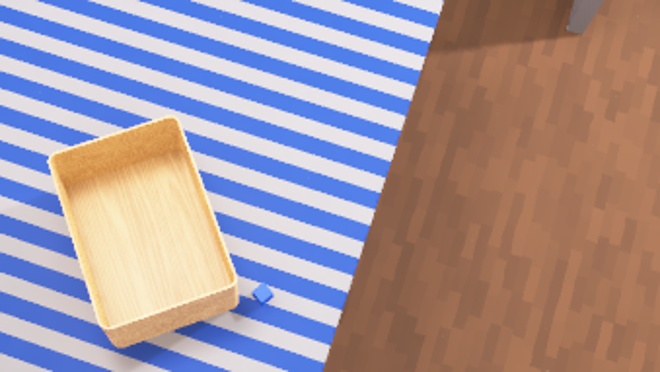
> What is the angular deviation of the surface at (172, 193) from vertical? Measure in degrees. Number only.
90
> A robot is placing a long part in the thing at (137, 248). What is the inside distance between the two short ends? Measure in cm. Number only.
24
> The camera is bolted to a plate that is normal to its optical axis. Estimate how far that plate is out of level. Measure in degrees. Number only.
22
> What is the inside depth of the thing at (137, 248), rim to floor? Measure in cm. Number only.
10
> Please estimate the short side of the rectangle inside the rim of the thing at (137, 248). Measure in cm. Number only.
17
